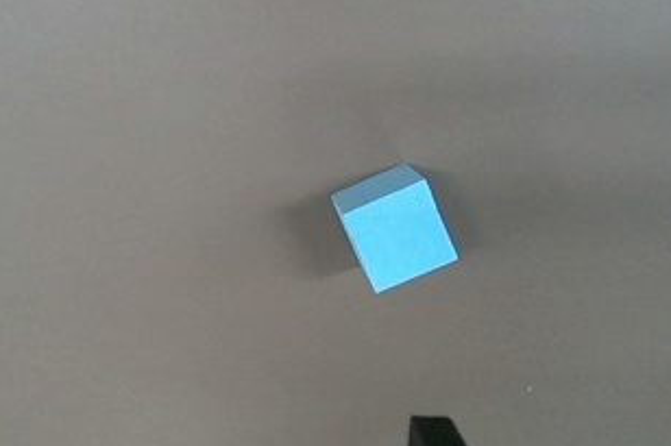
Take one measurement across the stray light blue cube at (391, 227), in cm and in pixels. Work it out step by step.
Actual span ≈ 6.0 cm
Opposite edges: (353, 245), (437, 208)
Apparent span = sqrt((437 - 353)^2 + (245 - 208)^2) = 92 px
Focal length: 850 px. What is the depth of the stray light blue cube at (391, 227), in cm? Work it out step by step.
Depth = focal length * actual span / apparent span = 850 * 6.0 / 92 = 55.4 cm
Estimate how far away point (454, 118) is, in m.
0.608
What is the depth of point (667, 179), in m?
0.612
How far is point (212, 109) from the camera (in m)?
0.610
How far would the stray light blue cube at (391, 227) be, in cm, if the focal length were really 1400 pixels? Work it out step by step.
Depth = focal length * actual span / apparent span = 1400 * 6.0 / 92 = 91.3 cm
